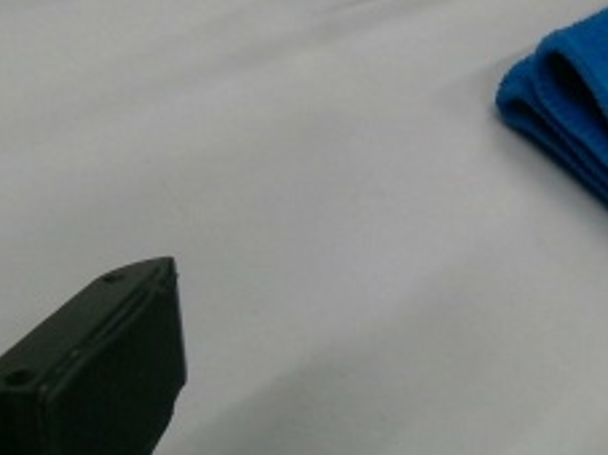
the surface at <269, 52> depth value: 21.0cm
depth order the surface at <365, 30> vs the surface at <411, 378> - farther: the surface at <365, 30>
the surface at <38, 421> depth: 6.3cm
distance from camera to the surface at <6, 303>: 15.0cm
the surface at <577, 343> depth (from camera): 14.8cm
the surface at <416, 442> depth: 13.2cm
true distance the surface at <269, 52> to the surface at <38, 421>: 16.9cm
